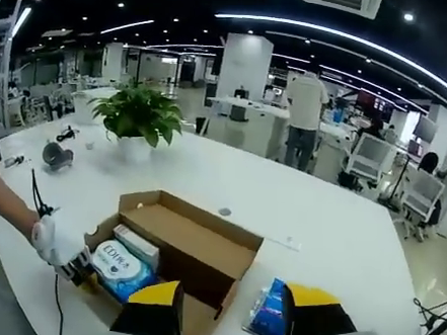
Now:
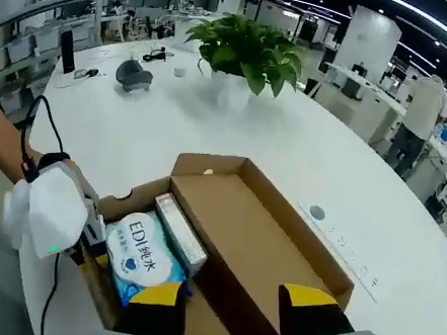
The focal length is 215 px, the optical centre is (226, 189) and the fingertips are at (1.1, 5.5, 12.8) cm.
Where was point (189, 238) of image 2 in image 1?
[143, 243]
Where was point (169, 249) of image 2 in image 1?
[133, 255]
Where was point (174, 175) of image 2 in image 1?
[121, 211]
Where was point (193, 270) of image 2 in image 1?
[154, 263]
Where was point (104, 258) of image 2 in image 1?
[94, 275]
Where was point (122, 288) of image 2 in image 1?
[114, 287]
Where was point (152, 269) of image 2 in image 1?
[129, 267]
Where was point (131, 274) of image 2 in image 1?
[117, 274]
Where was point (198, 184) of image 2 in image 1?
[137, 212]
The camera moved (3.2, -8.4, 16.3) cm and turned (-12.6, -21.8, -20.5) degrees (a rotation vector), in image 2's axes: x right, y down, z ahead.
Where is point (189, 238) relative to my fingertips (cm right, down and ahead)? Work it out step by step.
Same point in image 1: (143, 243)
Lens distortion: small
Without the rotation = (143, 243) rotated by (12.6, 21.8, 20.5) degrees = (224, 177)
Parallax in y = 177 - 238 = -61 px
Pixels from centre = 177 - 189 = -12 px
Depth = (focal length × move down - pixels from centre × move ahead) / parallax = (215 × (-8.4) - (-12) × 16.3) / (-61) = (-1806 - (-195.6)) / (-61) = -1610.4 / (-61) = 26.4 cm
Right of the camera ≈ -4.7 cm
Down from the camera ≈ 6.2 cm
Offset = (right, down, depth) - fingertips = (-4.7, 6.2, 26.4) - (1.1, 5.5, 12.8) = (-5.8, 0.7, 13.6) cm
Between the fingers? no
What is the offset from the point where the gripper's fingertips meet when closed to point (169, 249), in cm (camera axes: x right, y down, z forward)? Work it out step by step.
Same point in image 1: (133, 255)
Lens distortion: large, but it has little effect on this depth
Without the rotation = (133, 255) rotated by (12.6, 21.8, 20.5) degrees = (213, 184)
Parallax in y = 184 - 249 = -65 px
Pixels from centre = 184 - 189 = -5 px
Depth = (focal length × move down - pixels from centre × move ahead) / parallax = (215 × (-8.4) - (-5) × 16.3) / (-65) = (-1806 - (-81.5)) / (-65) = -1724.5 / (-65) = 26.5 cm
Right of the camera ≈ -7.4 cm
Down from the camera ≈ 7.9 cm
Offset = (right, down, depth) - fingertips = (-7.4, 7.9, 26.5) - (1.1, 5.5, 12.8) = (-8.5, 2.4, 13.7) cm
Between the fingers? no
